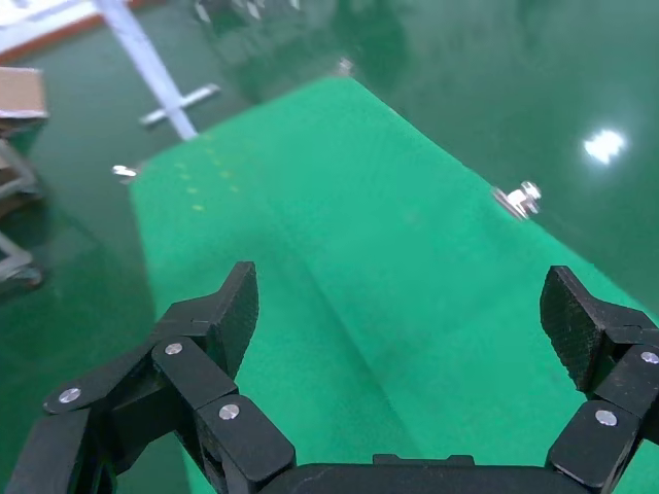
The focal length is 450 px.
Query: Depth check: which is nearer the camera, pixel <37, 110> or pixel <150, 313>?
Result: Pixel <150, 313>.
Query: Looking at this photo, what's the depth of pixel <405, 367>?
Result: About 1.9 ft.
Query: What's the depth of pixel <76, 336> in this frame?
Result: About 5.3 ft.
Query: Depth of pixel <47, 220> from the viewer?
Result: About 7.0 ft.
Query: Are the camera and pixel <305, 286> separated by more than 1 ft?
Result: Yes.
